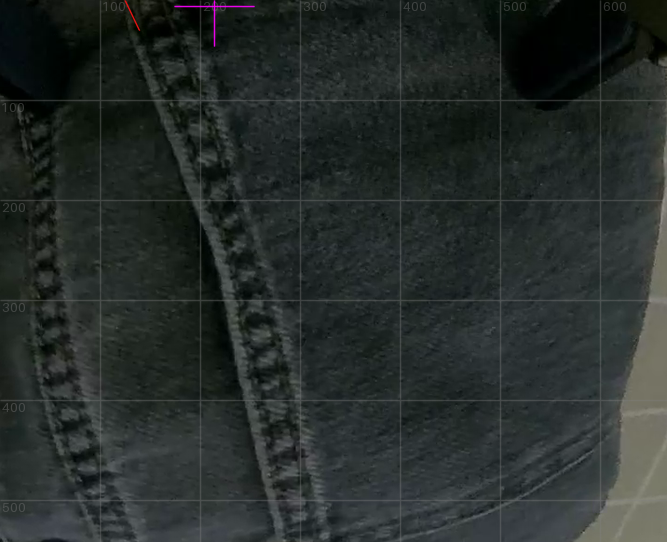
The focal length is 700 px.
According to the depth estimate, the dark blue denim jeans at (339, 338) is 0.131 m from the camera.
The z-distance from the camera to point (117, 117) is 0.129 m.
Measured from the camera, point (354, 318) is 0.131 m away.
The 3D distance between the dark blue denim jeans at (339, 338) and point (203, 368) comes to 0.026 m.
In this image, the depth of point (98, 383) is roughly 0.128 m.
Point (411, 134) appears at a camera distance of 0.128 m.
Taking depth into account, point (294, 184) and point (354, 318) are 0.027 m apart.
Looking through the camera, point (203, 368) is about 0.130 m away.
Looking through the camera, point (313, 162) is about 0.127 m away.
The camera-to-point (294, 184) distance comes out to 0.127 m.
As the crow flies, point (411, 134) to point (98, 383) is 0.077 m.
